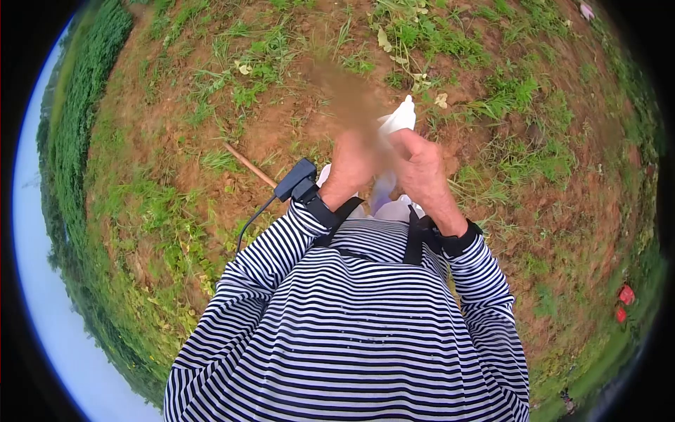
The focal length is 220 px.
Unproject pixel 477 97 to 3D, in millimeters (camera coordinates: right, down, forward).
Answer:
(733, -590, 910)

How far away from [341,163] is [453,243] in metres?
0.194

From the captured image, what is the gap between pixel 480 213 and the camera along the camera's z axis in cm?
103.1

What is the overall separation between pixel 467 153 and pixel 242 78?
134.8 cm

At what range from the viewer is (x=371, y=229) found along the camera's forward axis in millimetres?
379

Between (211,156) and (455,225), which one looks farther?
(211,156)

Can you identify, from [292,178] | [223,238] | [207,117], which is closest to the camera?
[292,178]

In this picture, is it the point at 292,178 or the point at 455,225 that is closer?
the point at 455,225

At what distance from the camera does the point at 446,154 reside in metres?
1.053

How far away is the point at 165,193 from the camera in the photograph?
1.282 metres

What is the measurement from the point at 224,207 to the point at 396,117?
134.4cm

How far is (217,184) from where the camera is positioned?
1.256m

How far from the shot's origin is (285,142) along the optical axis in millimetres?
1166

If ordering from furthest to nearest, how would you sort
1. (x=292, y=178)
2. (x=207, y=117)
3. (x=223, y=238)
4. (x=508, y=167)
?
1. (x=223, y=238)
2. (x=207, y=117)
3. (x=508, y=167)
4. (x=292, y=178)

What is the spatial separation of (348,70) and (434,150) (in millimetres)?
930

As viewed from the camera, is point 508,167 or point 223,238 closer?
point 508,167

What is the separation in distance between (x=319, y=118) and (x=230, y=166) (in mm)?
622

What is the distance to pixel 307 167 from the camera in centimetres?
30.4

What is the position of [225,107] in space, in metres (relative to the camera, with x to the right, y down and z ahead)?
(-0.718, -0.598, 1.079)

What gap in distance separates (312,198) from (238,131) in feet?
3.650

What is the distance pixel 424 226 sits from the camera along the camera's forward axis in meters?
0.317

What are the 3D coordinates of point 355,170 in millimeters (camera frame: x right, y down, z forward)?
(15, -48, 290)

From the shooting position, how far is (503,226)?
100.6 cm
